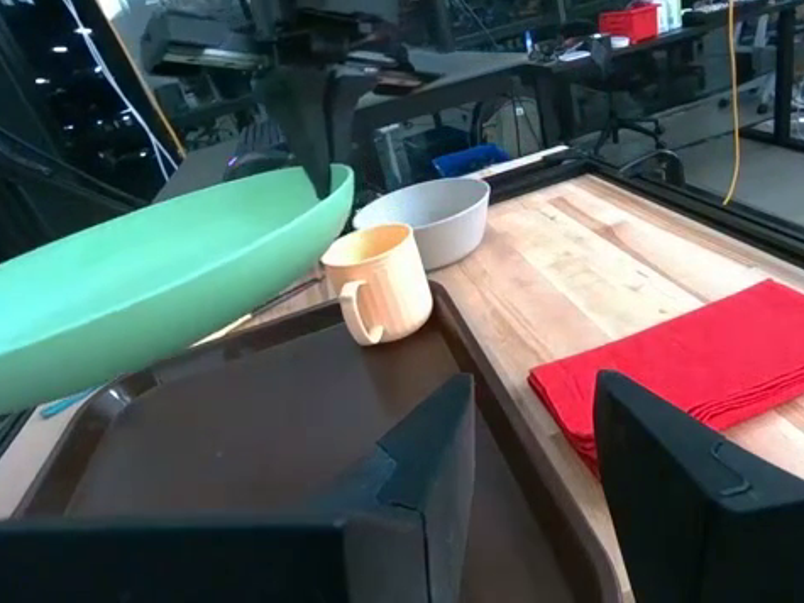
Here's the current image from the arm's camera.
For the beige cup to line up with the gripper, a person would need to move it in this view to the right.
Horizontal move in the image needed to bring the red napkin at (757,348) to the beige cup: left.
